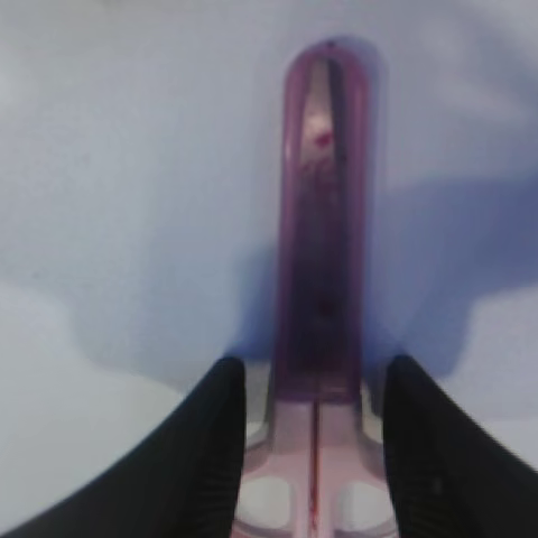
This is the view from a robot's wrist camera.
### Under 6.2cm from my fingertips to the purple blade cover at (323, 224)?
Yes

